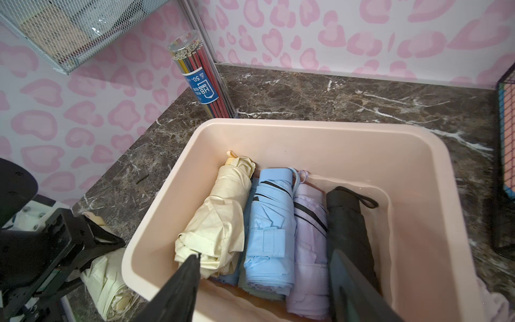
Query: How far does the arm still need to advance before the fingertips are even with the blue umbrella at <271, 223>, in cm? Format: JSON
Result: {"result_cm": 11}
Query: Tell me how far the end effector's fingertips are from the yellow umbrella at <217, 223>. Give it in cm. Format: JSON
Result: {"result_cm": 13}
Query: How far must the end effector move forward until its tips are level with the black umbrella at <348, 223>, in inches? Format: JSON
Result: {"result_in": 5}
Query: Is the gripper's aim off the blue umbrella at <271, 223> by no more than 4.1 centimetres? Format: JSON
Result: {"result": false}
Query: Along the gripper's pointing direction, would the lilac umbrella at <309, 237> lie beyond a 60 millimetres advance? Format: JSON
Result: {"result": true}
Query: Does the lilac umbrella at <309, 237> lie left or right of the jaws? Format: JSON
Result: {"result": "right"}
